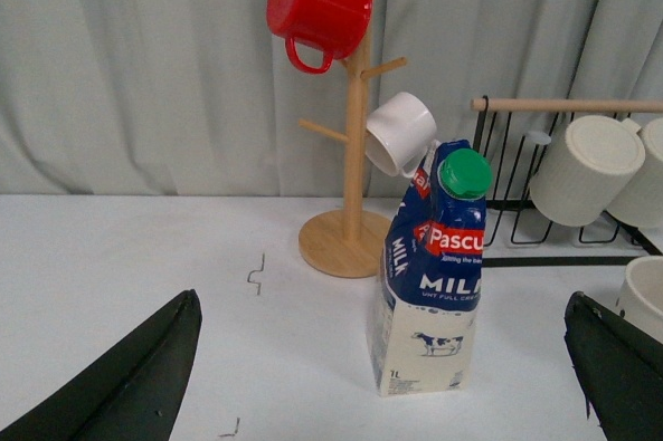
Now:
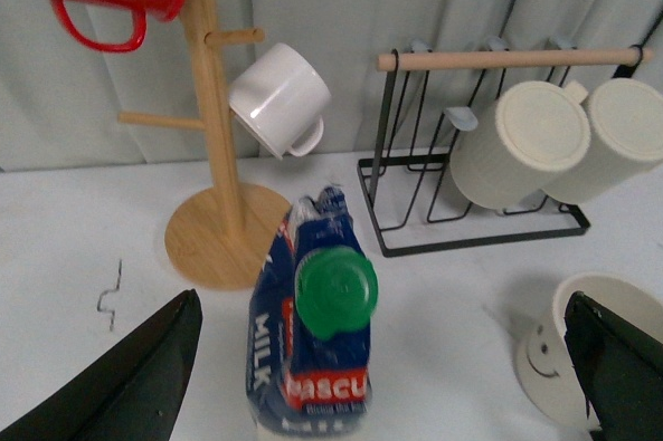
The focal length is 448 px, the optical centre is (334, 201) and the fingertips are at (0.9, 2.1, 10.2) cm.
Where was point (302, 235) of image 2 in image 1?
[440, 151]
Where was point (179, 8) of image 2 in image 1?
[354, 48]
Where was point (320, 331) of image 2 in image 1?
[459, 189]
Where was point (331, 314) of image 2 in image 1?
[467, 180]
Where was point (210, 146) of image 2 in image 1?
[350, 157]
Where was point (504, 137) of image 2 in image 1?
[574, 151]
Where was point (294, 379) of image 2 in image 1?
[437, 229]
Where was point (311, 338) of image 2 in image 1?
[449, 201]
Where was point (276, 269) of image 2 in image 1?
[408, 211]
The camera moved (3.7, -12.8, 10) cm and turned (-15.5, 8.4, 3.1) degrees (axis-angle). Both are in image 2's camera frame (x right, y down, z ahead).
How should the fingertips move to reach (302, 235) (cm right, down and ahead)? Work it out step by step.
Match in image 1: (440, 151)
Lens distortion: small
Without the rotation = (440, 151) rotated by (15.5, -8.4, -3.1) degrees = (371, 20)
Parallax in y = 20 - 235 = -215 px
Pixels from centre = 20 - 201 = -181 px
Depth = (focal length * move down - pixels from centre * move ahead) / parallax = (448 * (-12.8) - (-181) * 10) / (-215) = (-5734.4 - (-1810)) / (-215) = -3924.4 / (-215) = 18.3 cm
Right of the camera = (x - centre x) * depth / focal length = (302 - 334) * 18.3 / 448 = -1.3 cm
Down from the camera = (y - centre y) * depth / focal length = (235 - 201) * 18.3 / 448 = 1.4 cm
Offset = (right, down, depth) - fingertips = (-1.3, 1.4, 18.3) - (0.9, 2.1, 10.2) = (-2.2, -0.7, 8.1) cm
If I closed now, would that point be between the fingertips? no
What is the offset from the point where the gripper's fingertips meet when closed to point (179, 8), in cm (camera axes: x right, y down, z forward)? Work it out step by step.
Match in image 1: (354, 48)
Lens distortion: small
Without the rotation = (354, 48) rotated by (15.5, -8.4, -3.1) degrees = (273, -106)
Parallax in y = -106 - 8 = -114 px
Pixels from centre = -106 - 201 = -307 px
Depth = (focal length * move down - pixels from centre * move ahead) / parallax = (448 * (-12.8) - (-307) * 10) / (-114) = (-5734.4 - (-3070)) / (-114) = -2664.4 / (-114) = 23.4 cm
Right of the camera = (x - centre x) * depth / focal length = (179 - 334) * 23.4 / 448 = -8.1 cm
Down from the camera = (y - centre y) * depth / focal length = (8 - 201) * 23.4 / 448 = -10.1 cm
Offset = (right, down, depth) - fingertips = (-8.1, -10.1, 23.4) - (0.9, 2.1, 10.2) = (-9.0, -12.2, 13.2) cm
If I closed now, would that point be between the fingertips? no
